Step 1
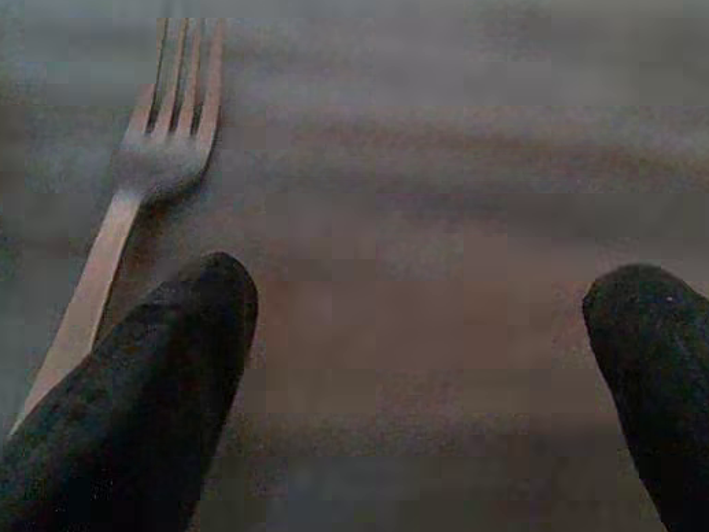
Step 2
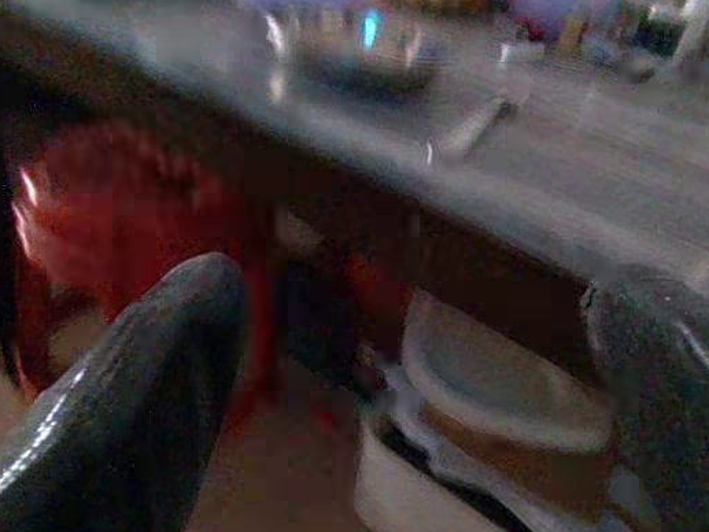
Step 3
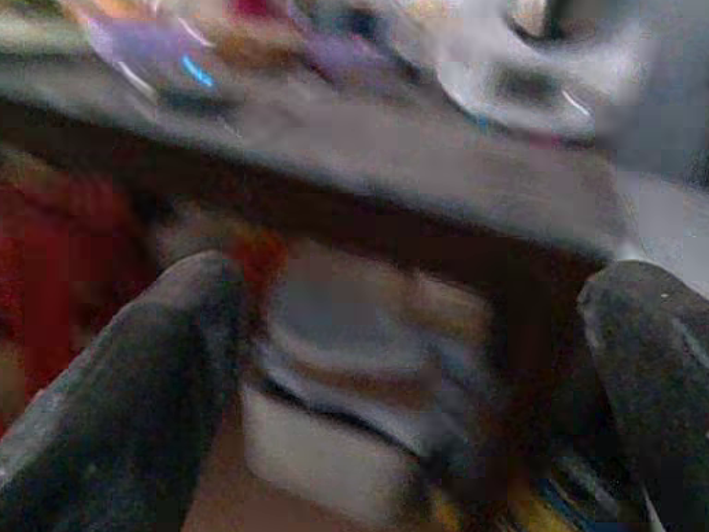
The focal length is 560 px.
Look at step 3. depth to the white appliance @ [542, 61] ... 79.2 centimetres
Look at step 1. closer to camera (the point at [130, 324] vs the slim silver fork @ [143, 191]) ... The point at [130, 324]
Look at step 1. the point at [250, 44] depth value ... 15.8 centimetres
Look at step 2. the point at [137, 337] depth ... 7.0 centimetres
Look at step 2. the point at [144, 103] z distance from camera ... 38.8 centimetres
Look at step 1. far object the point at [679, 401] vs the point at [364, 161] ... The point at [364, 161]
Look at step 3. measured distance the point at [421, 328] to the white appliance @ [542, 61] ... 47.0 centimetres
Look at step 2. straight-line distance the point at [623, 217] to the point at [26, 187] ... 62.9 centimetres
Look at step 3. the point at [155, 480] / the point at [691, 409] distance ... 6.6 centimetres
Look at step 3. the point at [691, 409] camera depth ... 6.8 centimetres
